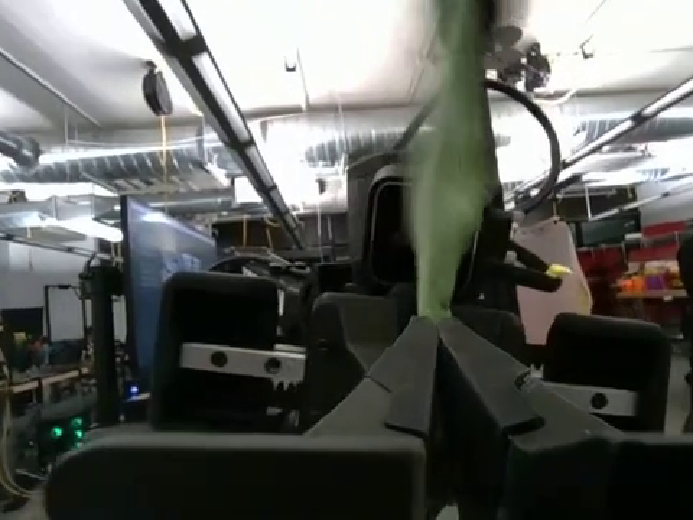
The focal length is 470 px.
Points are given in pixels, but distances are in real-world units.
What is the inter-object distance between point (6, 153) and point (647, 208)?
638.4cm

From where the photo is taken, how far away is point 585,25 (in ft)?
10.101

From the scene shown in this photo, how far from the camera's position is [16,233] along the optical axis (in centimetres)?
494.7

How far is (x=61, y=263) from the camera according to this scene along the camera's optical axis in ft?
16.737

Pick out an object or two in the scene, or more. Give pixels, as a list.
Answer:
- green leaf (445, 159)

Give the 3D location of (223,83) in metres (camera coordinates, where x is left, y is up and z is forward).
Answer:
(0.590, 0.859, 2.346)

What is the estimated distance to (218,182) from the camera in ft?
15.844

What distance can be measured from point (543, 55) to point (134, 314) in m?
3.305

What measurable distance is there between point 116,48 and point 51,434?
9.879ft

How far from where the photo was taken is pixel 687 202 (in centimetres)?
501.2

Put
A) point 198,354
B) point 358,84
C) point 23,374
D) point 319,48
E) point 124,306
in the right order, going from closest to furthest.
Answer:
point 198,354 < point 124,306 < point 319,48 < point 358,84 < point 23,374

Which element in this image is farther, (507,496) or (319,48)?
(319,48)

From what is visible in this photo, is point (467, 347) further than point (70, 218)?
No

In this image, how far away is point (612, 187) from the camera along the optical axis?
531.5 cm

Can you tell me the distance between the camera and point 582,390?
0.517ft

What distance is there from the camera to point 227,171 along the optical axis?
451.9 cm

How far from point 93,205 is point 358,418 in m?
5.550

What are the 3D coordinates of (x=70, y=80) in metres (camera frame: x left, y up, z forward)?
(1.955, 1.282, 3.545)
